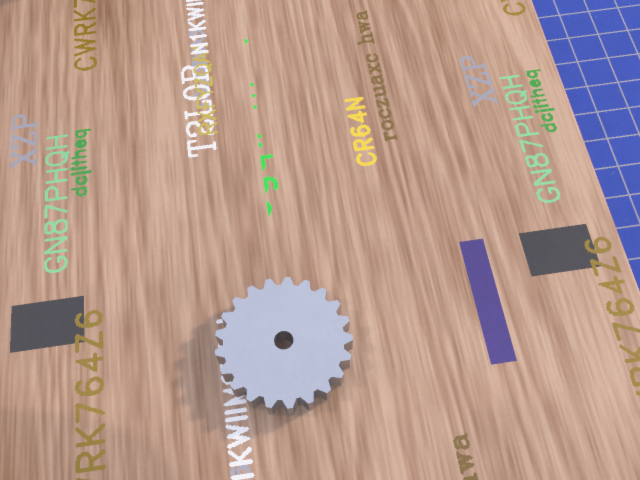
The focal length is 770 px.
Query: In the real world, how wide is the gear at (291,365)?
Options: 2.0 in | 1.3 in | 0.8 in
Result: 2.0 in
